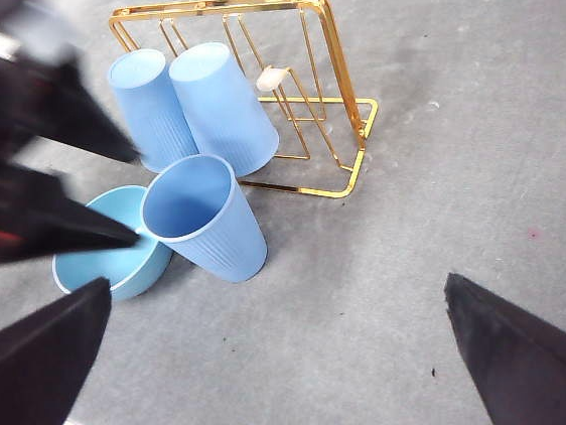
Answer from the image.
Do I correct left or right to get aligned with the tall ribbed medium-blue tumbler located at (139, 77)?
left
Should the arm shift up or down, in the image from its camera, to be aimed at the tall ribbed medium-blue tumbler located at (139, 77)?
up
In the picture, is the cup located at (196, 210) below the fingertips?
no
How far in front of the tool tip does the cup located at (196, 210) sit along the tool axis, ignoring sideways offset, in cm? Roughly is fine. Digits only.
26
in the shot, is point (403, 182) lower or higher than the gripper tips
higher
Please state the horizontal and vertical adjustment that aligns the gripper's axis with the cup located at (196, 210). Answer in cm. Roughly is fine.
left: 7; down: 10
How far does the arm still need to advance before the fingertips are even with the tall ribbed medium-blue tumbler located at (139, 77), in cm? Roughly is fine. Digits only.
31
